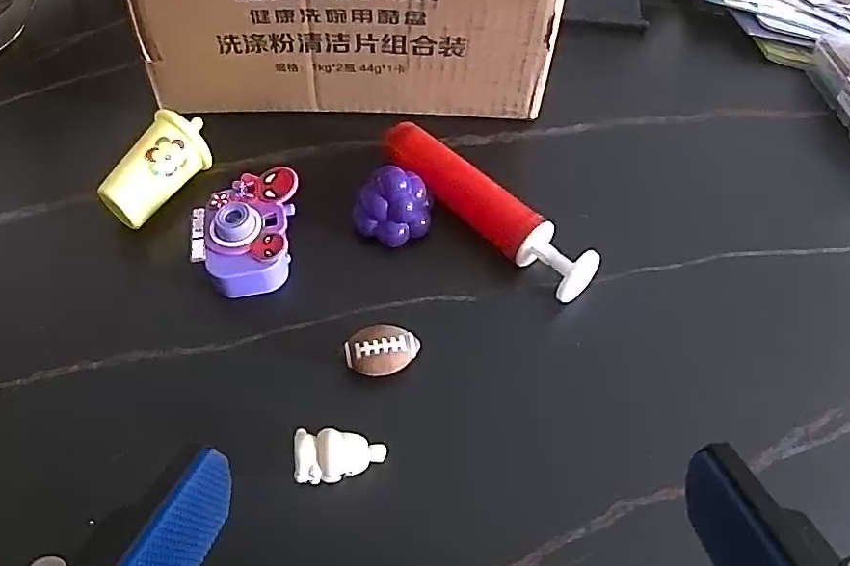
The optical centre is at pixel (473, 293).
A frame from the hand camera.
> Relative to the camera, what is the 3D location of the small brown football? Give three values in inches along the axes x forward, y left, z up.
9.2, 1.2, -1.2
> pos of the purple grape toy relative to cam, x forward, y left, z up, in inches
10.7, 1.2, 1.2
